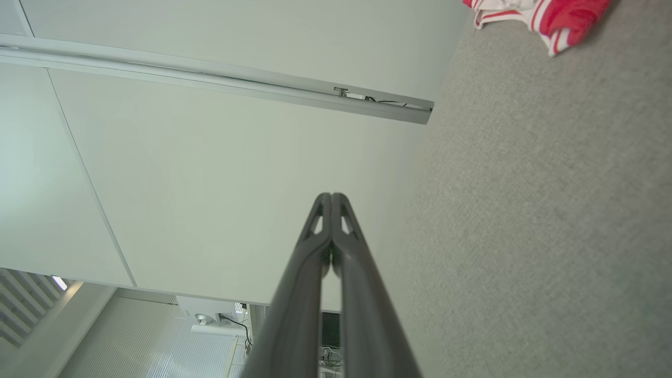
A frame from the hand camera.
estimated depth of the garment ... 0.165 metres
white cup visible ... no
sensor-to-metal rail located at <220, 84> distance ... 0.646 metres
